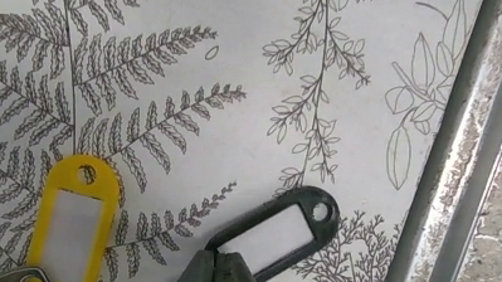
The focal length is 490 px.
Does moving the yellow tag seen at (72, 228) a short way to the right in the image take it farther from the black tag seen at (277, 232)?
A: no
B: yes
Answer: A
In a left-to-right mirrored copy of this picture, which half holds the yellow tag seen at (72, 228): right or left?
A: right
B: left
Answer: A
